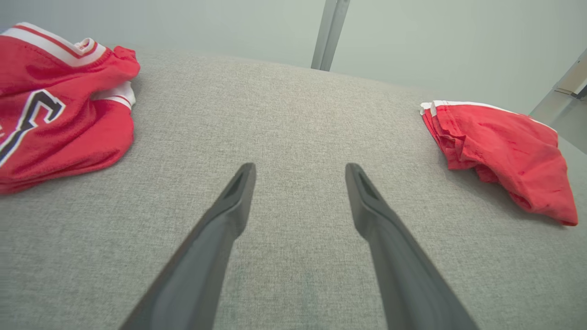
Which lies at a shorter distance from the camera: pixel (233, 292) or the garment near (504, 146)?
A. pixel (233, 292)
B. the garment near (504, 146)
A
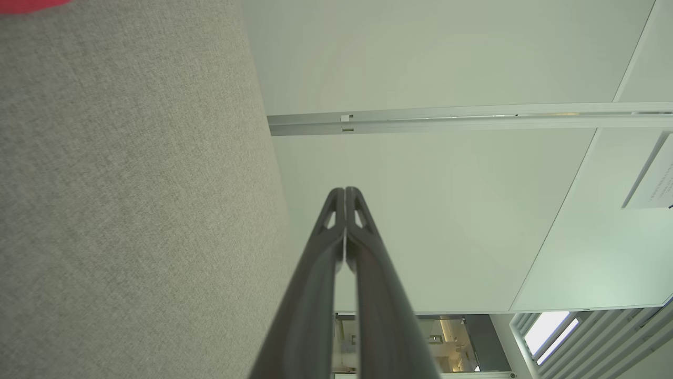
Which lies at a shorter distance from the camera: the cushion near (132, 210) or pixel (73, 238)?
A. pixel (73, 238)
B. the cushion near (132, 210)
A
